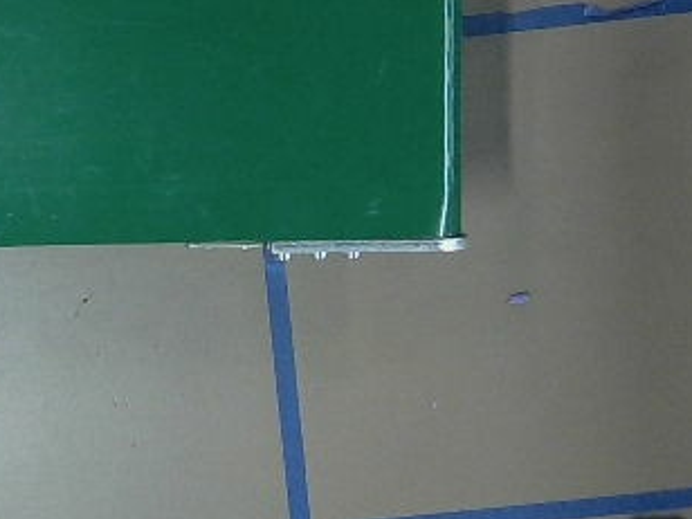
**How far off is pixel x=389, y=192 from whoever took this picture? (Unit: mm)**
Close to 423 millimeters.

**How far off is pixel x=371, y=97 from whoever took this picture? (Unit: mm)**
Close to 416 millimeters.

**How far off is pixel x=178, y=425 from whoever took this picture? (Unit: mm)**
Close to 514 millimeters.

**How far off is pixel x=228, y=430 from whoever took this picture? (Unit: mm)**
Close to 517 millimeters.

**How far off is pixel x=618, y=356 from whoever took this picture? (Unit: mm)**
Close to 526 millimeters.

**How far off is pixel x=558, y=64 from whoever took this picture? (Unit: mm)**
Close to 490 millimeters.

